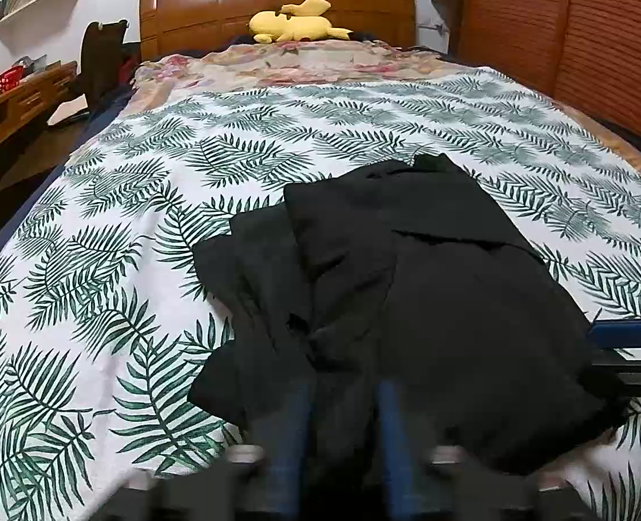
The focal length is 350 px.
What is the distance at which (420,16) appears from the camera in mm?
1633

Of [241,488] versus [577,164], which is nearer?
[241,488]

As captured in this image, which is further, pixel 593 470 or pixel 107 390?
pixel 107 390

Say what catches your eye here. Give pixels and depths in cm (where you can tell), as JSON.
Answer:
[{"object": "louvred wardrobe", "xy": [612, 31]}, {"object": "black garment", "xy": [439, 288]}, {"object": "leaf-print bed cover", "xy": [67, 288], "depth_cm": 30.2}, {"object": "yellow plush toy", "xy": [297, 23], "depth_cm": 136.8}]

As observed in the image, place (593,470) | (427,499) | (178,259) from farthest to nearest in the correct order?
1. (178,259)
2. (593,470)
3. (427,499)

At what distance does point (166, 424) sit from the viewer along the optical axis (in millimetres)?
186

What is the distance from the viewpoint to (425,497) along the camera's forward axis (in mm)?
59

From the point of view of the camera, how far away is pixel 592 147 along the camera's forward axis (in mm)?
585

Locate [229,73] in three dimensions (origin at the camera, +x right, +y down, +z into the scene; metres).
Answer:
(-0.332, -0.682, 1.130)

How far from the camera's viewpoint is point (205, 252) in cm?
31.5

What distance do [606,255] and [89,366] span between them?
0.536 metres

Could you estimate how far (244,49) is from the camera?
1310mm

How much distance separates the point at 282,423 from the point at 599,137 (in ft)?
3.002

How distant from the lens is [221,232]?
14.19 inches

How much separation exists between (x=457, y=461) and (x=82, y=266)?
397 mm

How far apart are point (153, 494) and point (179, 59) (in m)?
1.649

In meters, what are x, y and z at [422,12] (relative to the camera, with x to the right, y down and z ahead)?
(0.542, -1.456, 1.620)

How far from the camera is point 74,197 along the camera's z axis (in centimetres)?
47.5
